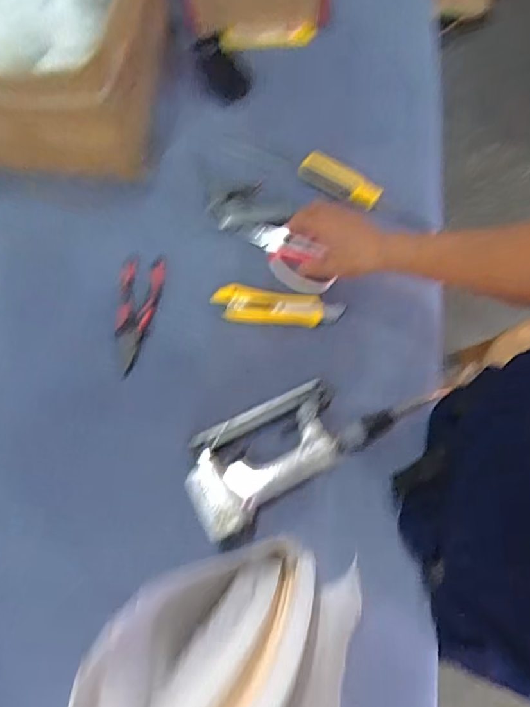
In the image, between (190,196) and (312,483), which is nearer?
(312,483)

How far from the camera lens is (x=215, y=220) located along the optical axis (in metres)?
0.689

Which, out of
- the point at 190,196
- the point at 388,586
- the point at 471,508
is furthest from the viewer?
the point at 190,196

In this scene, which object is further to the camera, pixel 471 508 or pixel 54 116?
pixel 54 116

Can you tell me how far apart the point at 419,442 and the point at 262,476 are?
0.191 metres

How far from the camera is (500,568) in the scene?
379 mm

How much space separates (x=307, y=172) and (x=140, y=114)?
8.95 inches

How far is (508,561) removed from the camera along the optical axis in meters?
0.375

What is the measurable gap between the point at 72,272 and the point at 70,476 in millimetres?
290

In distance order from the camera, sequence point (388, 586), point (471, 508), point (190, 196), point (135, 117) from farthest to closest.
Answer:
point (190, 196), point (135, 117), point (388, 586), point (471, 508)

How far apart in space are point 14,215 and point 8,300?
0.388ft

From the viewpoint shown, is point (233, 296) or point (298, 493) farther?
point (233, 296)

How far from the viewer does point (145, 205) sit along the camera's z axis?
743 millimetres

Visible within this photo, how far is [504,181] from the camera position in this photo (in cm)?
151.7

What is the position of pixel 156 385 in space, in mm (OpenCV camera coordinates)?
(-143, 42, 671)

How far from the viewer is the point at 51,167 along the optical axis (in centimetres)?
69.1

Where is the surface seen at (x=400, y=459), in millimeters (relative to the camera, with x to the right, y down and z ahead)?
(161, 125, 596)

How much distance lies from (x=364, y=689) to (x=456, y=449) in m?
0.305

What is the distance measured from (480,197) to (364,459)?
1197 millimetres

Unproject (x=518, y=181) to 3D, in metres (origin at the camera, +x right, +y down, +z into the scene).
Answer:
(0.765, -0.520, 1.526)

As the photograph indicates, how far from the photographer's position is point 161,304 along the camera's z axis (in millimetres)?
660

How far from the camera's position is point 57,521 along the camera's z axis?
0.643 meters

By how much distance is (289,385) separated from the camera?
0.675 meters
